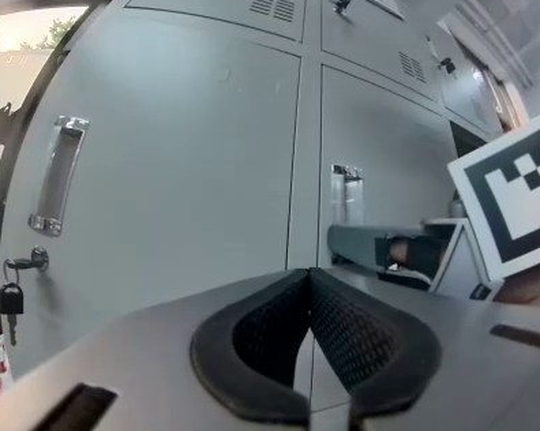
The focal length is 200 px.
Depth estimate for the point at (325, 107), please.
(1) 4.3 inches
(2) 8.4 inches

(2)

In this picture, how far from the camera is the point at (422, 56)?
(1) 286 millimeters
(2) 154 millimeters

(1)

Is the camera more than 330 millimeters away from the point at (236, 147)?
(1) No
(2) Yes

(1)

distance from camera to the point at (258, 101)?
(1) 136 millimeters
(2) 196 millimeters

(2)

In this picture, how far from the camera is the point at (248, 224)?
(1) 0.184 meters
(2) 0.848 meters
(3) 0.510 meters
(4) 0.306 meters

(1)

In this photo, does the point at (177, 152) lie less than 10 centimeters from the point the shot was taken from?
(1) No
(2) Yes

(1)

